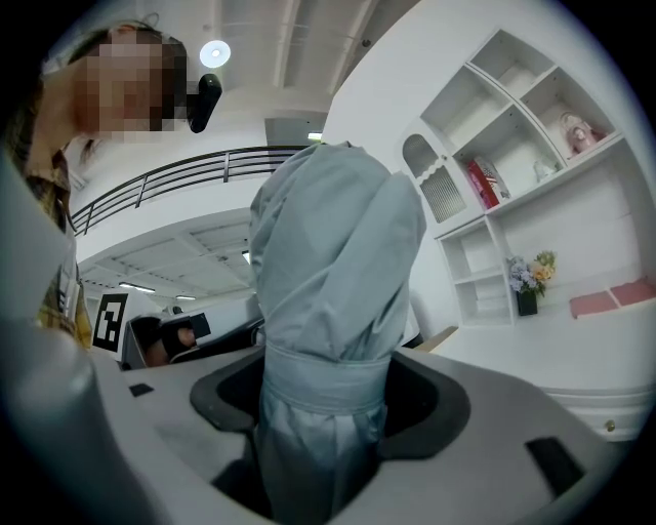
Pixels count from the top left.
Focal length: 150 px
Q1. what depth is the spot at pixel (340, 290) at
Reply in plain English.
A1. From where the picture was taken, the spot at pixel (340, 290) is about 6.9 cm away.

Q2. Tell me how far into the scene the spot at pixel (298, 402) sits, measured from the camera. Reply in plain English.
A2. The scene depth at the spot at pixel (298, 402) is 6.7 cm.

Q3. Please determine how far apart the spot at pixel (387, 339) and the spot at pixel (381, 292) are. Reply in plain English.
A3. The spot at pixel (387, 339) and the spot at pixel (381, 292) are 2.7 cm apart.

